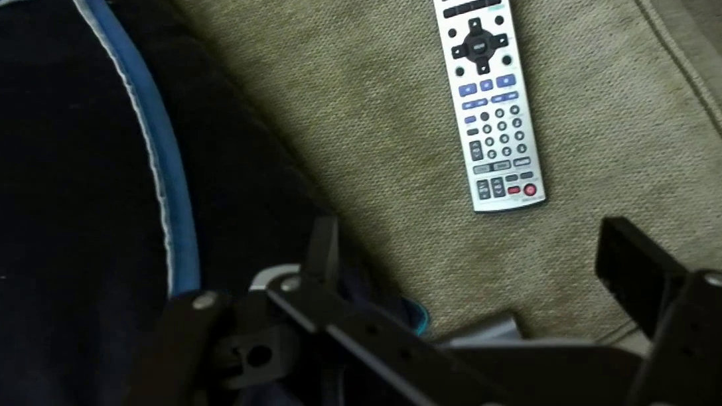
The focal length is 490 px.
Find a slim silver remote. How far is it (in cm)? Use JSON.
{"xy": [486, 77], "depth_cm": 33.8}
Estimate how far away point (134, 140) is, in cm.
26.5
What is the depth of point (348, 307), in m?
0.098
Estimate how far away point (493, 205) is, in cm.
34.6
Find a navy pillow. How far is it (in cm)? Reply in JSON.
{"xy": [50, 147], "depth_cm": 24.5}
